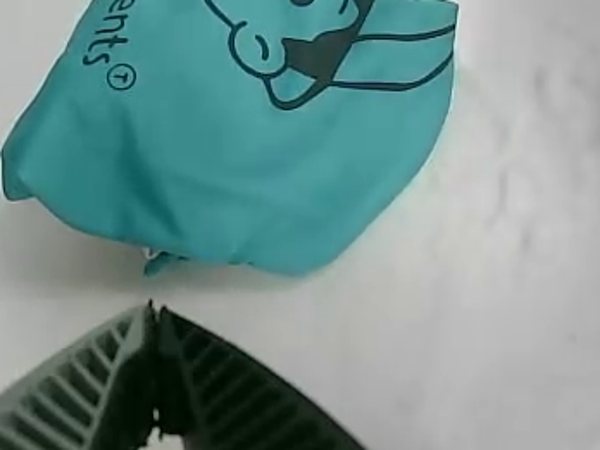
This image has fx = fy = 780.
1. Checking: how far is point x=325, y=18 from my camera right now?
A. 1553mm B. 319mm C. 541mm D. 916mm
B
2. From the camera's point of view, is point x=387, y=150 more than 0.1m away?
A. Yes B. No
A
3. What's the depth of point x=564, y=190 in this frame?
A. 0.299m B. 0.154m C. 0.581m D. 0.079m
A
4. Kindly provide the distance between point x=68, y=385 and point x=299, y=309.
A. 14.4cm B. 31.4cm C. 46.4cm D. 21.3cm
D
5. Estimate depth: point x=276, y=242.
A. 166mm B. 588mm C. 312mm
C
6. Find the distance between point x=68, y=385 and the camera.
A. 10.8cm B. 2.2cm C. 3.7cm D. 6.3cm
A
